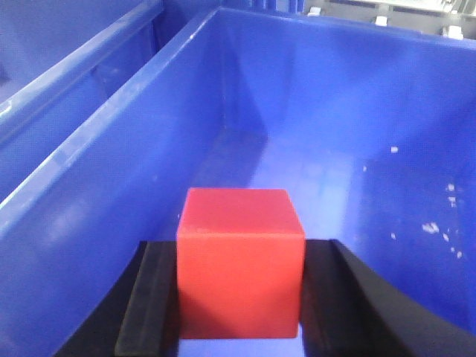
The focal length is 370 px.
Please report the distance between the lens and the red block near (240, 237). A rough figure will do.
Roughly 98 millimetres.
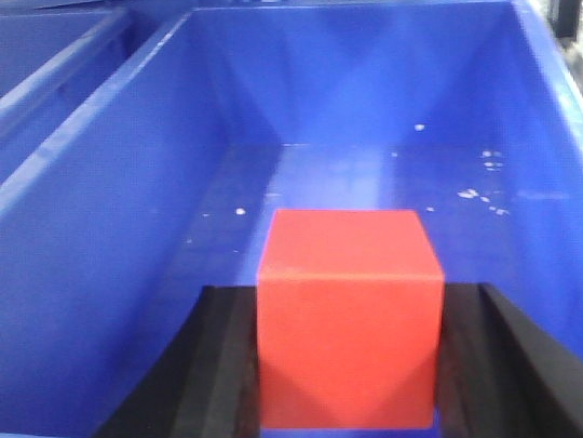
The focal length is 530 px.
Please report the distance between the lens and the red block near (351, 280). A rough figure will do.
Roughly 101 millimetres.
